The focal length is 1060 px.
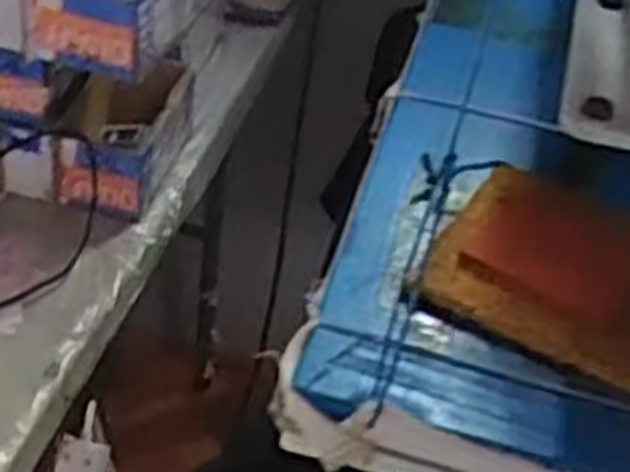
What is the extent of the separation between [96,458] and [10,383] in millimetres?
112

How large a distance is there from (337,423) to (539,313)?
5.38 inches

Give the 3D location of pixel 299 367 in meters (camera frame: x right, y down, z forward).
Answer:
(-0.011, 0.072, 0.588)

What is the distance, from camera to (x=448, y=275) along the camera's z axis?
649mm

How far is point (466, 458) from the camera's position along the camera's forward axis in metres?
0.574

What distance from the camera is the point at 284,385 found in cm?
58.7

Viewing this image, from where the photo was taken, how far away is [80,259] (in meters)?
0.916

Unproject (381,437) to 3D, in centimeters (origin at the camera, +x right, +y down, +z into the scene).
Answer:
(3.3, 10.7, 57.8)

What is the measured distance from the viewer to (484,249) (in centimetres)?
65.7

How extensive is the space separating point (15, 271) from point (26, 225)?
2.46 inches

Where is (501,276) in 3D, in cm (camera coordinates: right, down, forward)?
(10.4, 2.4, 64.6)

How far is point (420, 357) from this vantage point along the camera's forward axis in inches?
23.75

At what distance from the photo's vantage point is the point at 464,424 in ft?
1.878

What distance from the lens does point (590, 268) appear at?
2.145 feet

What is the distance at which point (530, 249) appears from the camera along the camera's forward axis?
66.2cm
